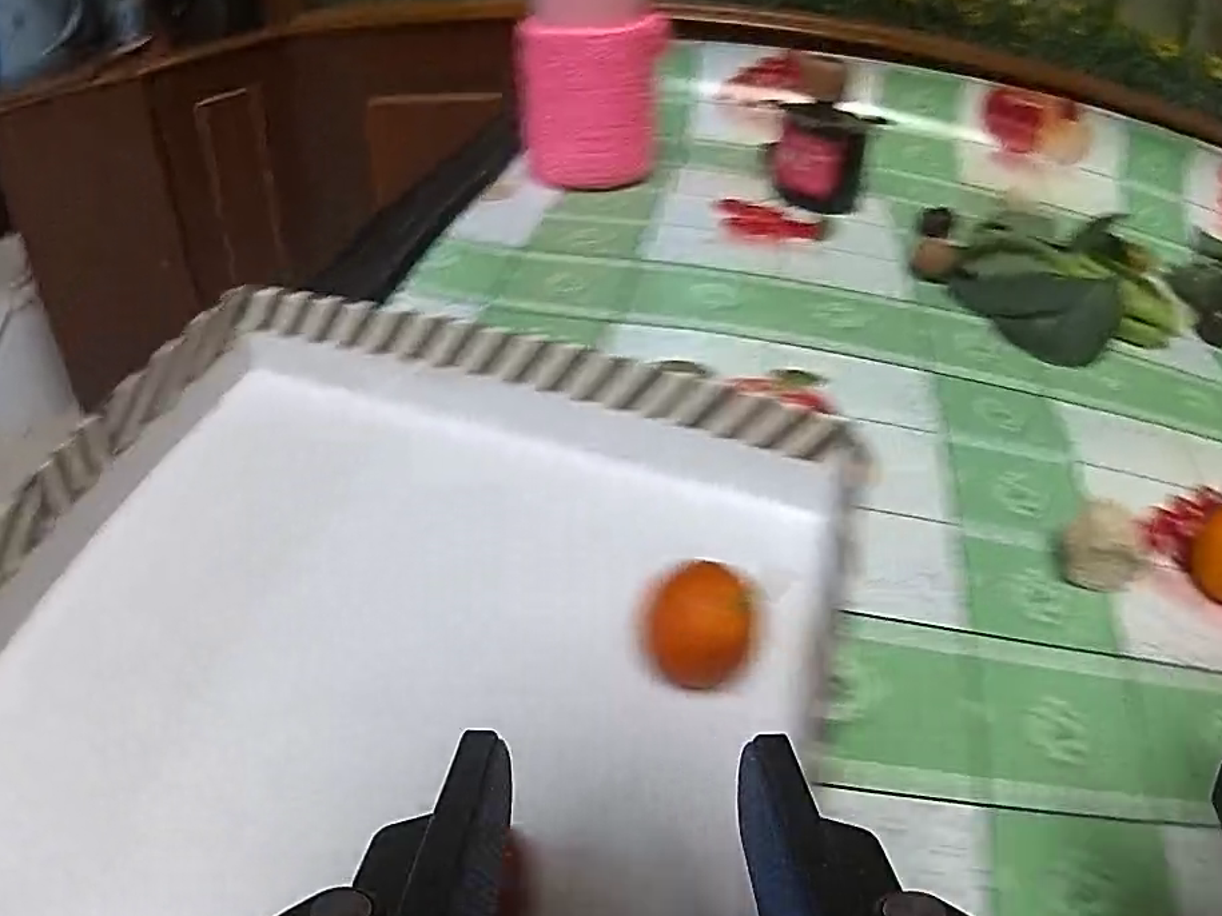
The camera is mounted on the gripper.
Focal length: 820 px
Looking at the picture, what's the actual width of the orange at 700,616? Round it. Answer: 3 cm.
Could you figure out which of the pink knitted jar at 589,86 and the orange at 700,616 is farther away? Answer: The pink knitted jar.
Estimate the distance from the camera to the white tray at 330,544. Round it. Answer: 24 cm.
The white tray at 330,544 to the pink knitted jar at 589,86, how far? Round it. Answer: 31 cm.
